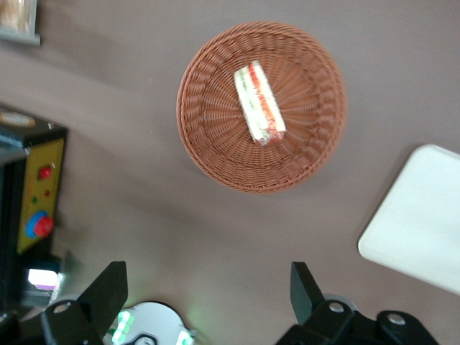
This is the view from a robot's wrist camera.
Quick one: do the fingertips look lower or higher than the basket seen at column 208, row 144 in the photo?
Lower

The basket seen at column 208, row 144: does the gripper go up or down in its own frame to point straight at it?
Up

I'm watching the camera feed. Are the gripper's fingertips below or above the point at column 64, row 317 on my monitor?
Above

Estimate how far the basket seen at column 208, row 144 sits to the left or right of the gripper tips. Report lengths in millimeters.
Left: 31 millimeters

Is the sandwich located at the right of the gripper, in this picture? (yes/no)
Yes

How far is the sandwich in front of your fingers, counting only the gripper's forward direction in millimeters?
301 millimeters

